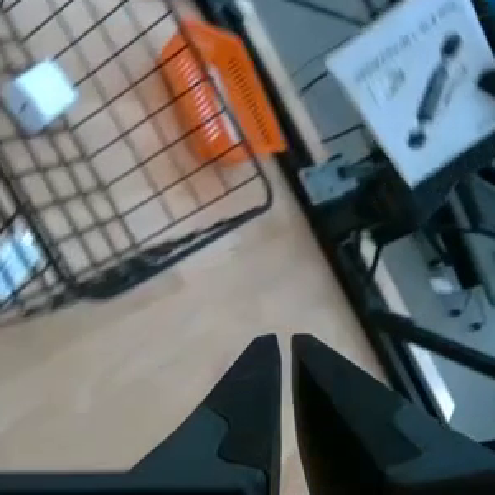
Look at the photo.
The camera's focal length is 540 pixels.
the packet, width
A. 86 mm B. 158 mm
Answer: A.
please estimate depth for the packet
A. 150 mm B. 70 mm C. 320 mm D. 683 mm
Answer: C.
